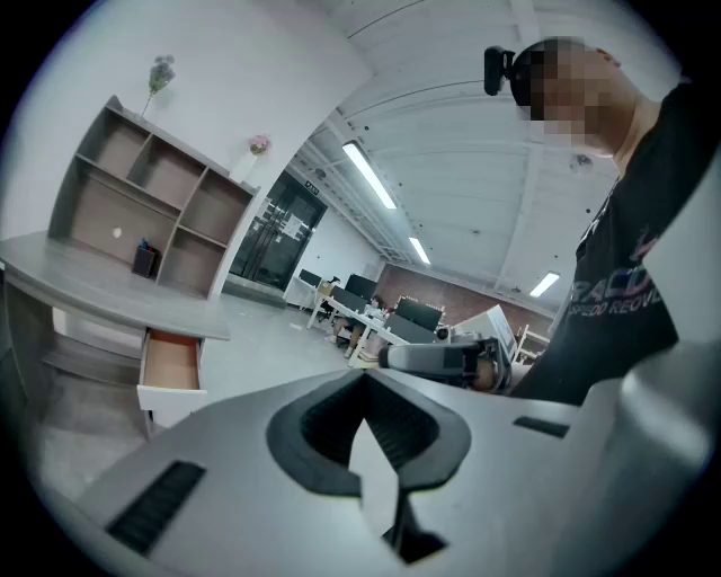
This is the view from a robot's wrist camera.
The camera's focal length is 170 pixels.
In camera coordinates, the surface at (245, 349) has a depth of 103 cm.
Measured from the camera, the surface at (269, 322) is 170 cm away.
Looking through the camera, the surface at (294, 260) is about 253 cm away.
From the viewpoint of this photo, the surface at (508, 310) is 243 cm away.
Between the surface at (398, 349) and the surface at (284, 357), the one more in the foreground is the surface at (398, 349).
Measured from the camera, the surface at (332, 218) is 272 cm away.
